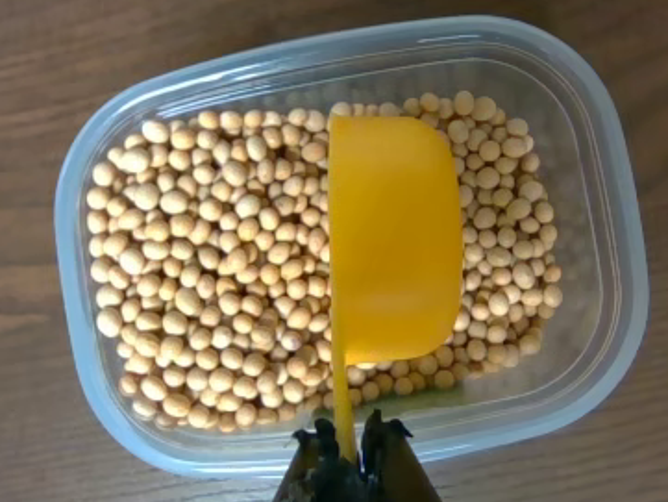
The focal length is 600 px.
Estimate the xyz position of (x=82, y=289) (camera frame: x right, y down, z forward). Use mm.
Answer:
(-72, 11, 171)

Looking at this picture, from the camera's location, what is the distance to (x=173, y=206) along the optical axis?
0.570 ft

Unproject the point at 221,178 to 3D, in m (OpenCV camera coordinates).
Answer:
(-0.033, -0.021, 0.179)

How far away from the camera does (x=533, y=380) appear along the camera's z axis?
17.1cm

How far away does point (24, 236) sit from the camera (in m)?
0.252

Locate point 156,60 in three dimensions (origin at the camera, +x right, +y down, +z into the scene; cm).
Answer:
(-7.3, -7.8, 24.9)

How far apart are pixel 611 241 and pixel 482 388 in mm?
56

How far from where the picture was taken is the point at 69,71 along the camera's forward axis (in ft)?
0.828

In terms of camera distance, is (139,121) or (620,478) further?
(620,478)

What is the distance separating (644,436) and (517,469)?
0.049 metres

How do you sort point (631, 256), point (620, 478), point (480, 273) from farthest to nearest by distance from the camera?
point (620, 478) → point (480, 273) → point (631, 256)

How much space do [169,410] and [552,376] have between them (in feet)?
0.356

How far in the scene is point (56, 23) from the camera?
25.4 centimetres

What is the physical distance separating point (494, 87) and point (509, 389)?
9.1cm

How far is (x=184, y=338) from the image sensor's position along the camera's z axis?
173mm

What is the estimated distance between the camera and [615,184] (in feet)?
0.511

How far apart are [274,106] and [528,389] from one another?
0.111 meters

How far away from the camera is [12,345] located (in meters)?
0.251

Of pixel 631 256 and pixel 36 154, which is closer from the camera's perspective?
pixel 631 256

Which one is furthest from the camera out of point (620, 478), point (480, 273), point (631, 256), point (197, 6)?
point (197, 6)

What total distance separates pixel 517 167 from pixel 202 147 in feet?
0.327

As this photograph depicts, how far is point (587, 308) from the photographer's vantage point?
0.169 metres

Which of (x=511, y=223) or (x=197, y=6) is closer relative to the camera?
(x=511, y=223)
